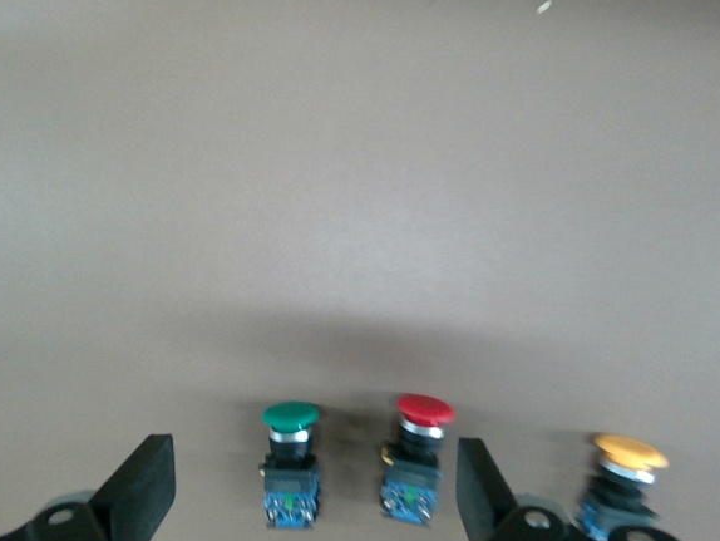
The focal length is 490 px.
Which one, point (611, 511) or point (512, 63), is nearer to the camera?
point (611, 511)

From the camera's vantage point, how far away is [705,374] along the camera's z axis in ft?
1.098

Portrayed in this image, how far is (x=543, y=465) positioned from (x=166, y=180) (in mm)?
342

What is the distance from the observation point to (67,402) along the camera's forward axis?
0.361 metres

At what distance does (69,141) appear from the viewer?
36.6cm

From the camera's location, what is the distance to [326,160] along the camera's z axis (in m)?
0.353

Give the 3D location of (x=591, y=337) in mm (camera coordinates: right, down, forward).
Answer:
(161, 46, 340)

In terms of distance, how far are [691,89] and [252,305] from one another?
345 mm

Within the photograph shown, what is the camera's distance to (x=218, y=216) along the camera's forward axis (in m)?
0.357

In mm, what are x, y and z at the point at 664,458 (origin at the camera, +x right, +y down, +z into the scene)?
(210, 130, 335)

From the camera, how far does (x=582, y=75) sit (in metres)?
0.344

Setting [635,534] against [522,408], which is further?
[522,408]

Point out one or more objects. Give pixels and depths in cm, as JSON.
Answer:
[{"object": "yellow button", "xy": [624, 480], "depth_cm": 31.7}, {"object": "green button", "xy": [291, 460], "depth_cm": 32.7}]

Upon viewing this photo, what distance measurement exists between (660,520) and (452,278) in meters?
0.219

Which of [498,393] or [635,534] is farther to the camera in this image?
[498,393]

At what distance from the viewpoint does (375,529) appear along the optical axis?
346mm

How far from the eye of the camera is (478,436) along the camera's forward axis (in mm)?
343

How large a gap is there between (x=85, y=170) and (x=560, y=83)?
355mm
